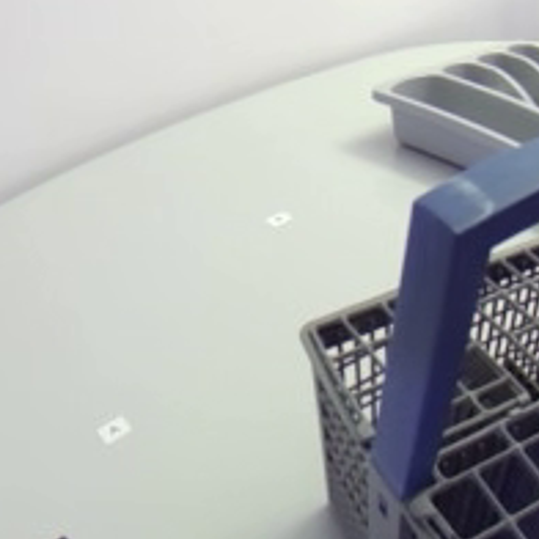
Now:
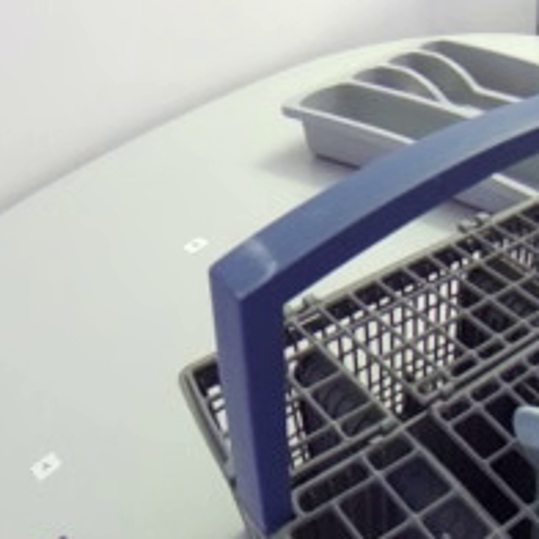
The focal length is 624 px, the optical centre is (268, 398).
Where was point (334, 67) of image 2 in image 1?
[419, 59]
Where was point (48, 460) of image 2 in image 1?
[116, 424]
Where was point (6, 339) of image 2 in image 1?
[74, 296]
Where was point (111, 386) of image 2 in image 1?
[186, 352]
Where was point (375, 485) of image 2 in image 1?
[513, 457]
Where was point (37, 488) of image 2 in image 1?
[103, 452]
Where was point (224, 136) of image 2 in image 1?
[305, 116]
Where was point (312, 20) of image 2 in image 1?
[395, 13]
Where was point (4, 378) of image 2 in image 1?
[70, 334]
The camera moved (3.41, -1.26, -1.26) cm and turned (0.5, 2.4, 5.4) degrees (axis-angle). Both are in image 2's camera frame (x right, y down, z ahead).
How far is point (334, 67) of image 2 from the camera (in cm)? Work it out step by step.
Same point in image 1: (419, 59)
Lens distortion: too large to triangulate
Estimated depth ≈ 77.6 cm
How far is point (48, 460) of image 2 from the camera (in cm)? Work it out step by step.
Same point in image 1: (116, 424)
Lens distortion: too large to triangulate
Estimated depth ≈ 38.2 cm
